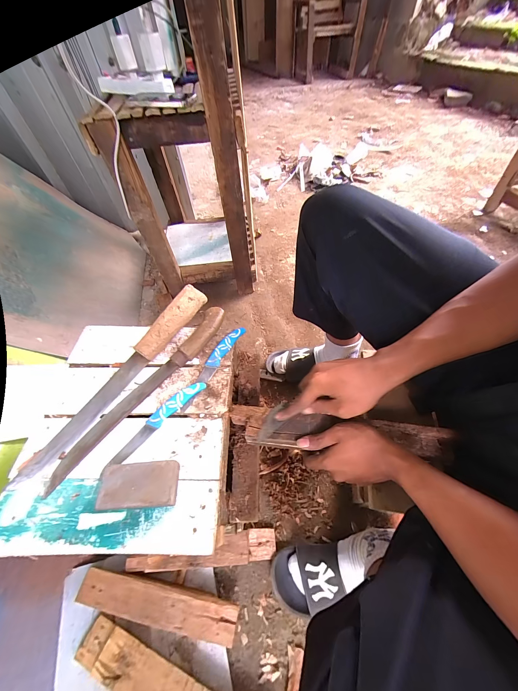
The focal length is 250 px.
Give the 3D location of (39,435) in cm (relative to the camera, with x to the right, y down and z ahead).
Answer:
(-32.4, 13.3, 37.2)

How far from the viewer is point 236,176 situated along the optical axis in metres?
0.683

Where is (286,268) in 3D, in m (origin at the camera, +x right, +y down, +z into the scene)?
(0.124, -0.346, 1.135)

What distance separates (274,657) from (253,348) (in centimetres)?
70.0

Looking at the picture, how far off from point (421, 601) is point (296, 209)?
5.536 ft

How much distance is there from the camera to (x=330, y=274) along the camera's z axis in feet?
1.357

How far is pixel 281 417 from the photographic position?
1.237 ft

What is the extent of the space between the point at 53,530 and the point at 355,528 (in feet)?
1.871

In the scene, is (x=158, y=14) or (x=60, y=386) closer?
(x=60, y=386)

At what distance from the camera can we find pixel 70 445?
360 millimetres

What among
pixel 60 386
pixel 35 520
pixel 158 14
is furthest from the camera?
pixel 158 14

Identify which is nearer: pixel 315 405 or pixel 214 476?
pixel 214 476

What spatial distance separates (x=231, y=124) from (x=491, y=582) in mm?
828

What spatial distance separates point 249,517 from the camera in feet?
1.222

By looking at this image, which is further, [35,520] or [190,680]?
[190,680]

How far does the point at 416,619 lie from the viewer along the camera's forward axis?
0.654ft

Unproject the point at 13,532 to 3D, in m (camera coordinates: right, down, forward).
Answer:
(-0.296, 0.225, 0.303)

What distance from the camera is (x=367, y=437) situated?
33.4 cm

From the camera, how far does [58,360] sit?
0.703 metres

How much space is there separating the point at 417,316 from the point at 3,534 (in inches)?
24.29

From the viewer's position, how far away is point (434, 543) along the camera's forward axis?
10.33 inches

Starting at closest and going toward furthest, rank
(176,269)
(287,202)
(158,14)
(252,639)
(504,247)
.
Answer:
(252,639) < (176,269) < (158,14) < (504,247) < (287,202)

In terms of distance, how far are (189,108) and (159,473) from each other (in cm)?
71.0
